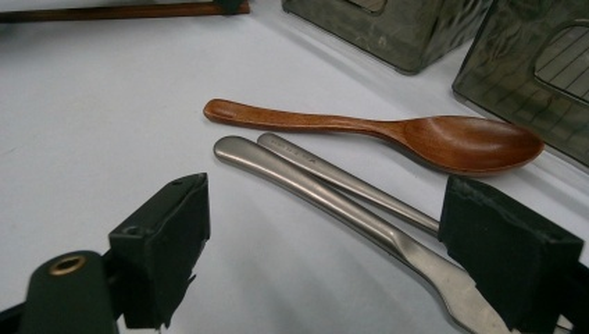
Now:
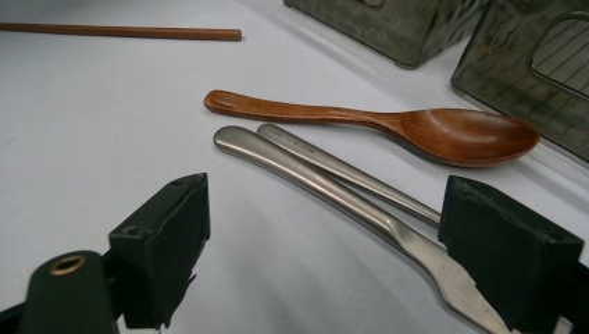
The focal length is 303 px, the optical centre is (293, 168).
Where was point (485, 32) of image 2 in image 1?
[487, 38]
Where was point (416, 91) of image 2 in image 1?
[417, 97]
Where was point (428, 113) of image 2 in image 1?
[430, 120]
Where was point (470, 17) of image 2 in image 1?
[470, 22]
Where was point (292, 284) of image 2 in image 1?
[295, 299]
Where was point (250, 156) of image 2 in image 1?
[251, 167]
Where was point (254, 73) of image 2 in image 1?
[254, 80]
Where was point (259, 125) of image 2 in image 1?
[259, 135]
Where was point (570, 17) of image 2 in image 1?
[573, 24]
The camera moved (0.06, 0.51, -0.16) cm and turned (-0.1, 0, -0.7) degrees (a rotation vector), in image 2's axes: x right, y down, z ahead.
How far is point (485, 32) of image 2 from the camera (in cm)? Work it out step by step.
Match in image 1: (487, 38)
Lens distortion: small
Corrected for the turn = (487, 38) rotated by (0.1, 0, 0.7) degrees = (489, 40)
Disparity in y = 40 - 32 = 8 px, too small to triangulate
Depth ~ 16.6 cm
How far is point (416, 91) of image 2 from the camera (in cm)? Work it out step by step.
Match in image 1: (417, 97)
Lens distortion: small
Corrected for the turn = (417, 97) rotated by (0.1, 0, 0.7) degrees = (418, 98)
Disparity in y = 98 - 91 = 7 px, too small to triangulate
Depth ~ 19.9 cm
